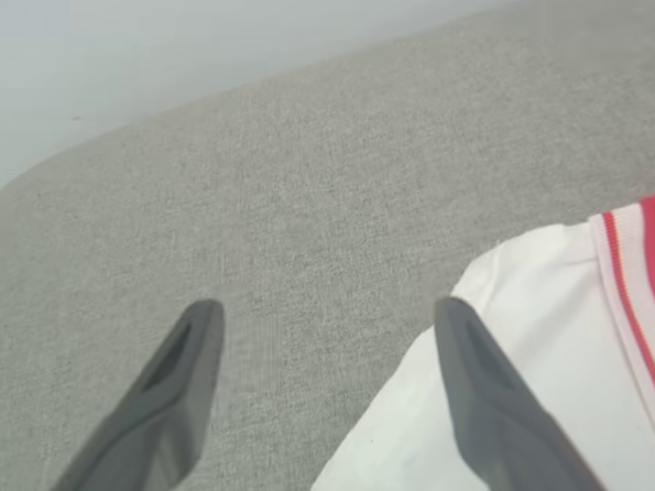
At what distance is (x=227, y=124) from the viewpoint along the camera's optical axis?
14.53 inches

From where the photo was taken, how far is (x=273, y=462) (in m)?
0.20

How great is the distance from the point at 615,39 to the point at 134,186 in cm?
29.9

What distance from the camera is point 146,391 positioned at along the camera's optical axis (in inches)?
3.32

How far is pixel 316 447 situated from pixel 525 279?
10.1 centimetres

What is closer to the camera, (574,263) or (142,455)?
(142,455)

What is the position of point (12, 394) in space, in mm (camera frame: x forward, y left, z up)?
(265, 155, -73)

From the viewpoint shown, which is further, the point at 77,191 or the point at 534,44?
the point at 77,191

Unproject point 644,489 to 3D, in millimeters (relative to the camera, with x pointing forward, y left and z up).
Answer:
(157, -98, -75)

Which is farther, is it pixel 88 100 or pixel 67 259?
pixel 88 100

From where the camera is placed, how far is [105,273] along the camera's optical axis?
11.79 inches

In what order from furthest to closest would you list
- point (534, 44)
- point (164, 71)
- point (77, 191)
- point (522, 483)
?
point (164, 71)
point (77, 191)
point (534, 44)
point (522, 483)

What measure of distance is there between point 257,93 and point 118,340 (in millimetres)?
205

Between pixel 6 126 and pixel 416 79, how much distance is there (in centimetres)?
47.0

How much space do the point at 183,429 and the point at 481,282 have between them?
147mm

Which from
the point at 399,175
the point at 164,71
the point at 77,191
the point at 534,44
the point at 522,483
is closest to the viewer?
the point at 522,483

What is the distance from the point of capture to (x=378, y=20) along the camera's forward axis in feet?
1.73

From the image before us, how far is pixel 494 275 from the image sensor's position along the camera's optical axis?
8.06 inches

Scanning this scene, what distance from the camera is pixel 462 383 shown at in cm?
8.4

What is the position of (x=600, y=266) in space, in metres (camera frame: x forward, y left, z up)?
(0.199, -0.103, -0.008)

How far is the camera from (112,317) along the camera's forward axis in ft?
0.90

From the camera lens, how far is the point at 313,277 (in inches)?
9.75

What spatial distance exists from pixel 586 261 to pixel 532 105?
0.11 metres
